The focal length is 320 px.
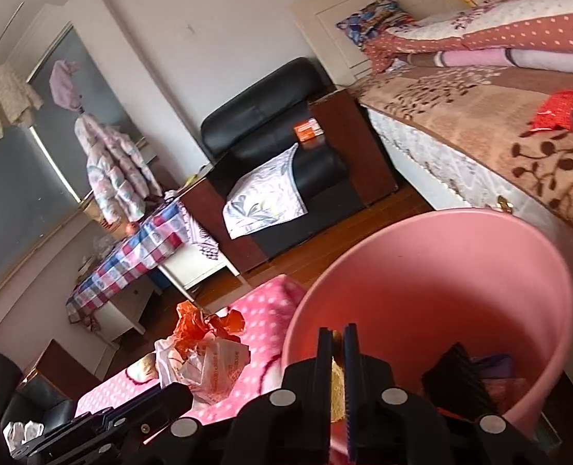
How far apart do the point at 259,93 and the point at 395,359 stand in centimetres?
176.3

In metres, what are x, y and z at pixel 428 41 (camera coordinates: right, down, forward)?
(0.445, -0.657, 0.854)

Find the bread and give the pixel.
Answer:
(338, 388)

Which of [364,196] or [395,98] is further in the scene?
[364,196]

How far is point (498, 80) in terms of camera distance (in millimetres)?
488

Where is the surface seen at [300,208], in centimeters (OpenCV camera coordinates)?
(6.1, -10.5, 139.6)

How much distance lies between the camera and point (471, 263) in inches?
10.70

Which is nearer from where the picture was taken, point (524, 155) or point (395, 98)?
point (524, 155)

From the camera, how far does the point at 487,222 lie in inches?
9.15

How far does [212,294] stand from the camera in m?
1.754

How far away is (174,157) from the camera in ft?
6.638

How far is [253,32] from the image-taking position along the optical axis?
1.716 meters

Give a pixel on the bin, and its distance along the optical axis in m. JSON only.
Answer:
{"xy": [438, 264], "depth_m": 0.294}

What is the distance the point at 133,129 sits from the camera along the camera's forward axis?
1945mm

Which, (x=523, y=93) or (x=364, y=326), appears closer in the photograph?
(x=364, y=326)

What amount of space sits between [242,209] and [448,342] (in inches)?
47.54

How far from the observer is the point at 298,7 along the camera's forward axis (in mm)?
1533

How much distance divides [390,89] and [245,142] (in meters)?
1.020

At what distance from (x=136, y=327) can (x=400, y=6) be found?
2601 millimetres
